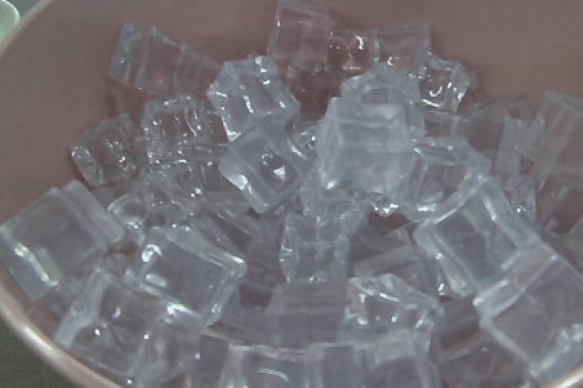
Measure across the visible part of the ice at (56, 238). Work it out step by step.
Physical size ~ 2.0 cm
Opposite edges: (32, 204), (80, 271)
Apparent size = sqrt((80 - 32)**2 + (271 - 204)**2) = 82 px
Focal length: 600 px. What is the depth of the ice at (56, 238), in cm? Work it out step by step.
Distance from the camera = focal length * physical size / apparent size = 600 * 2.0 / 82 = 14.6 cm
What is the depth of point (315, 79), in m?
0.240
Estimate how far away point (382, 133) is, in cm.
18.6
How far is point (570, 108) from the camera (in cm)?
18.8
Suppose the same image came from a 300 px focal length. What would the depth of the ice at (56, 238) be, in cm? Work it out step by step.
Distance from the camera = focal length * physical size / apparent size = 300 * 2.0 / 82 = 7.3 cm
